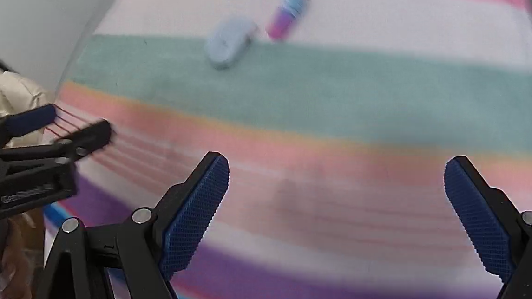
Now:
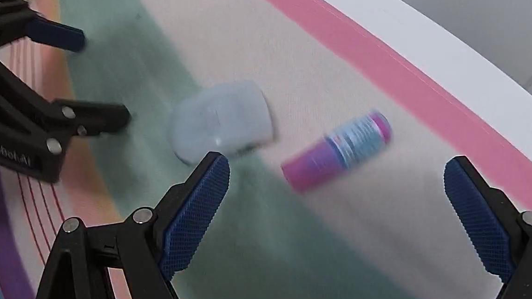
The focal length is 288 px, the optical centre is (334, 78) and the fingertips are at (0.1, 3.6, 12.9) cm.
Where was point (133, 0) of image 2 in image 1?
[135, 39]
